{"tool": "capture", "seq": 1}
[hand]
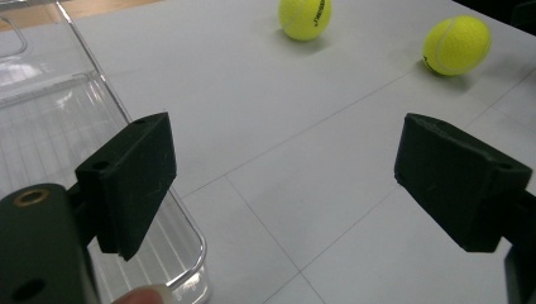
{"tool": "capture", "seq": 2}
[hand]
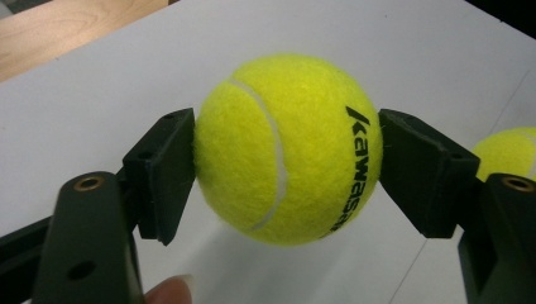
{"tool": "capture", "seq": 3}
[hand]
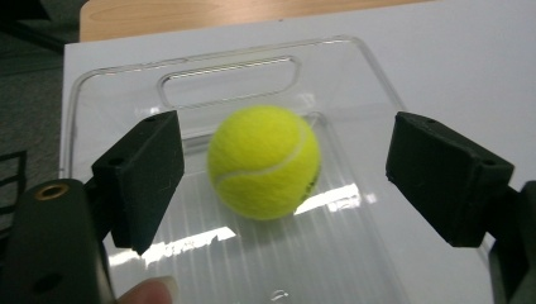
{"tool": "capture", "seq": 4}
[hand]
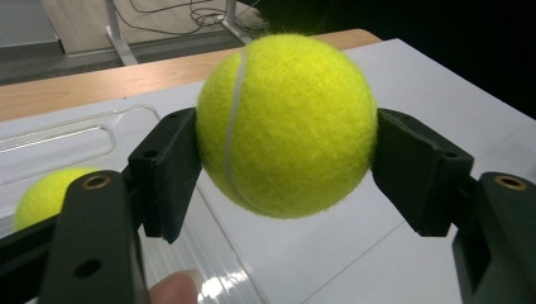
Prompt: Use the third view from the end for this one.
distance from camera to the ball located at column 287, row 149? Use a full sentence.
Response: The ball located at column 287, row 149 lies at roughly 0.065 m from the camera.

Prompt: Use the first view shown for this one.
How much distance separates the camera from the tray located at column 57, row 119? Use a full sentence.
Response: The distance between the camera and the tray located at column 57, row 119 comes out to 0.237 m.

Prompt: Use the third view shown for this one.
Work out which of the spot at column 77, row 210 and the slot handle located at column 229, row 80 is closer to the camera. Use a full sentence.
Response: Between the slot handle located at column 229, row 80 and the spot at column 77, row 210, the nearer to the camera turns out to be the spot at column 77, row 210.

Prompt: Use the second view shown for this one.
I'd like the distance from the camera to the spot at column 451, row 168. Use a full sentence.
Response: The z-distance from the camera to the spot at column 451, row 168 is 0.074 m.

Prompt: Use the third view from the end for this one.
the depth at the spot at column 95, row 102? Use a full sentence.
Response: In camera coordinates, the spot at column 95, row 102 has a depth of 0.206 m.

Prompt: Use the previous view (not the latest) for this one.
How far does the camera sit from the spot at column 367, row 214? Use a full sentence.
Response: The range from the camera to the spot at column 367, row 214 is 0.188 m.

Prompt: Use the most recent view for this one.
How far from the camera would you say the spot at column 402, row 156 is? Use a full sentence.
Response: In camera coordinates, the spot at column 402, row 156 has a depth of 0.089 m.

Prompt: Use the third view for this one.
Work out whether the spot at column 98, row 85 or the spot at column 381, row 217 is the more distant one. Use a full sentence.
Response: When the spot at column 98, row 85 and the spot at column 381, row 217 are compared by camera distance, the farther is the spot at column 381, row 217.

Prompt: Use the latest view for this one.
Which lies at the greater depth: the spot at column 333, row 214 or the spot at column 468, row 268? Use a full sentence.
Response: Of the spot at column 333, row 214 and the spot at column 468, row 268, the more distant from the viewpoint is the spot at column 333, row 214.

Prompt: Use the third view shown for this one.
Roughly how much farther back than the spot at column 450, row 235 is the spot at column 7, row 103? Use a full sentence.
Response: Along the optical axis, the spot at column 7, row 103 is offset behind the spot at column 450, row 235 by 0.892 m.

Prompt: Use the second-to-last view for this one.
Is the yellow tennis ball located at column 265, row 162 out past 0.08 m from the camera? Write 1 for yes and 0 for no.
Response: 1

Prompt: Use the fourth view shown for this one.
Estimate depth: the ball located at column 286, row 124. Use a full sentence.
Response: The distance between the lens and the ball located at column 286, row 124 is 0.084 m.

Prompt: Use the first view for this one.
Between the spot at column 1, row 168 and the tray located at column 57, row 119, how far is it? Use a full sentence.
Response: The actual distance between the tray located at column 57, row 119 and the spot at column 1, row 168 is close to 0.055 m.

